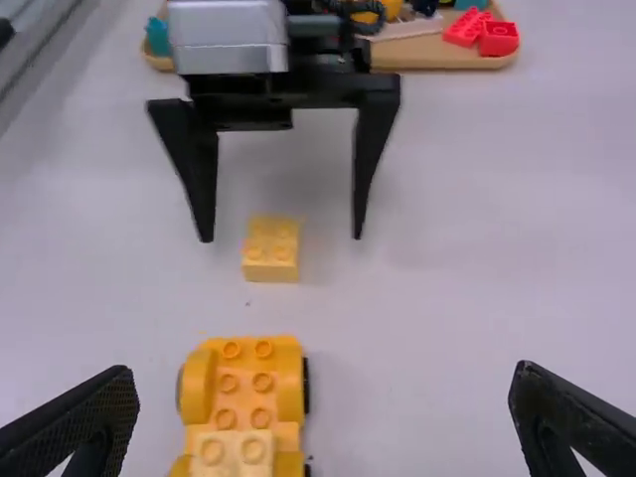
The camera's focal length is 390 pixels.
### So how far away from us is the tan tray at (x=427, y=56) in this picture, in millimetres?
About 390 mm.

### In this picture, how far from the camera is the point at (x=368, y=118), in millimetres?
About 196 mm.

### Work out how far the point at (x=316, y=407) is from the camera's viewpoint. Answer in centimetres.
About 19.9 cm.

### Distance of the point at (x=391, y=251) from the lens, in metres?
About 0.255 m.

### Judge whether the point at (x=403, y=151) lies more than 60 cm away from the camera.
No.

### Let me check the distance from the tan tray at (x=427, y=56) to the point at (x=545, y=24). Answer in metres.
About 0.166 m.

